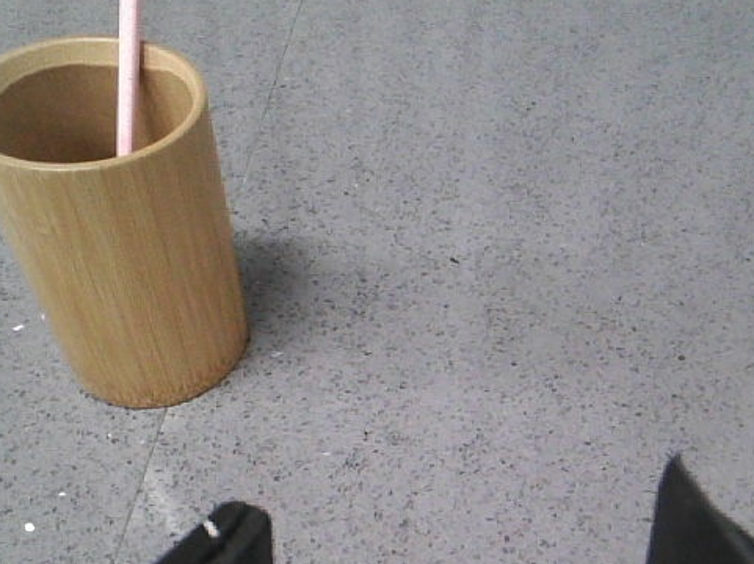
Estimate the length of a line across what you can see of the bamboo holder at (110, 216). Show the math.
Actual size ≈ 14.9 cm
Edges: (44, 41), (217, 382)
Size in pixels = sqrt((217 - 44)^2 + (382 - 41)^2) = 382 px
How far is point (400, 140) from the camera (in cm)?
48.0
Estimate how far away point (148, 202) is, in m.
0.261
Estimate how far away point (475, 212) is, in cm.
44.1
